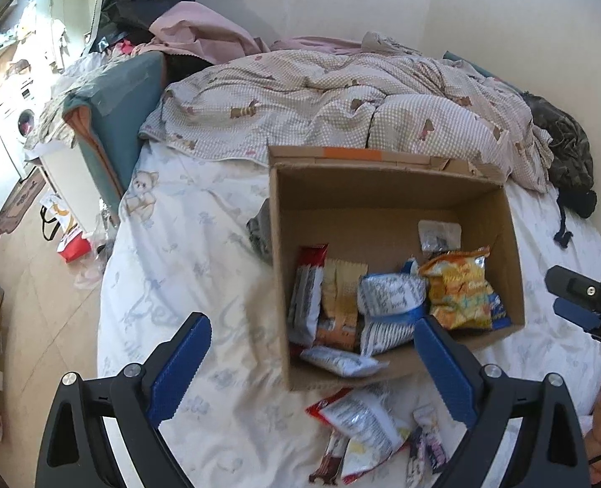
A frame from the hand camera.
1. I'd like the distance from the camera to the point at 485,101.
About 45.6 centimeters.
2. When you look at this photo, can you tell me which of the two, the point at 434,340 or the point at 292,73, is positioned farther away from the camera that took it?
The point at 292,73.
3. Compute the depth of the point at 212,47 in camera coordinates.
About 68.4 centimeters.
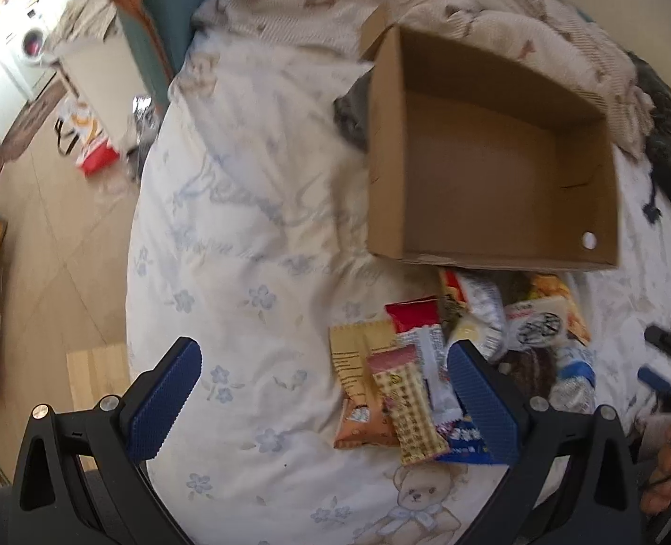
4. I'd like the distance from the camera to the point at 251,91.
About 33.2 centimeters.
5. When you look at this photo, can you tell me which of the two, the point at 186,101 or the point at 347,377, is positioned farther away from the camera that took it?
The point at 186,101.
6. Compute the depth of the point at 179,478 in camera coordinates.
About 17.9 centimeters.
